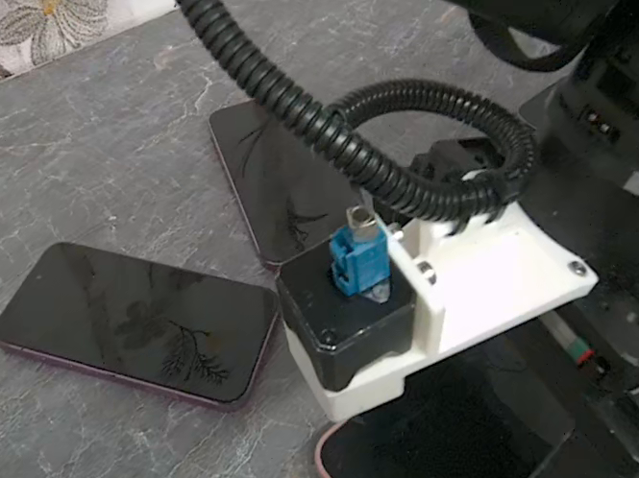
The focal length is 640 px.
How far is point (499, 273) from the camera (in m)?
0.19
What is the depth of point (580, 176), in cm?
19.4
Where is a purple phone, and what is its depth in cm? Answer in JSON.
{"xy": [135, 321], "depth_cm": 34.5}
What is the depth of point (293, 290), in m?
0.18
